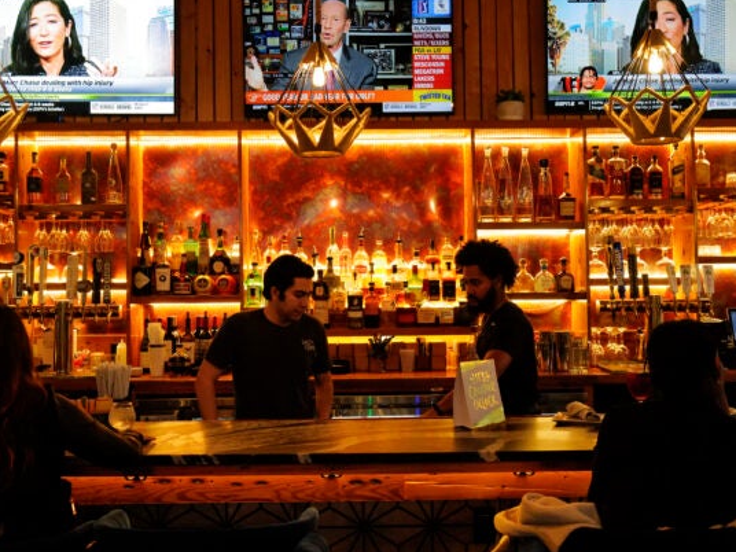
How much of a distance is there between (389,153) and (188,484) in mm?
3542

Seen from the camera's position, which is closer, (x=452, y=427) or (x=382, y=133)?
(x=452, y=427)

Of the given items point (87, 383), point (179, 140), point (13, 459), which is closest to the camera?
point (13, 459)

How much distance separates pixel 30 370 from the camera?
1.98 meters

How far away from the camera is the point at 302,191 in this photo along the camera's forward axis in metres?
5.84

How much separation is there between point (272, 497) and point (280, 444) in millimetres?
164

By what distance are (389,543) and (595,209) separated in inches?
132

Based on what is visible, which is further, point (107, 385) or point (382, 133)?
point (382, 133)

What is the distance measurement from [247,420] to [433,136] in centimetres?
300

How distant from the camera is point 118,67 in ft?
18.4

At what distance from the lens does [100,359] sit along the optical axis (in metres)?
5.49

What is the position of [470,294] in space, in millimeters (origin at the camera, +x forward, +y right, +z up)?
(3616, 404, -73)

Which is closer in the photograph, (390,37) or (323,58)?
(323,58)

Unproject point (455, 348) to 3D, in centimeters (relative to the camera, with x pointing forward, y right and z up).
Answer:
(573, 55, -45)

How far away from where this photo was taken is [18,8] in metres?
5.56

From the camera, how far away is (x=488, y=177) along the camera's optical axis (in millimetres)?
5769

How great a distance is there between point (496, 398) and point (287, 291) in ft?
3.51

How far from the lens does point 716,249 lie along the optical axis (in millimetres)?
5955

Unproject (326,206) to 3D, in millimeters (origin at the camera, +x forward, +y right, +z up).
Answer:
(5853, -269, 445)

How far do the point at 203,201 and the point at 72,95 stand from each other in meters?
1.03

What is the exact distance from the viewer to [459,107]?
5.92 metres

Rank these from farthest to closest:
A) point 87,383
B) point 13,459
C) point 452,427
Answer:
1. point 87,383
2. point 452,427
3. point 13,459

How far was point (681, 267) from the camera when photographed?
5422mm
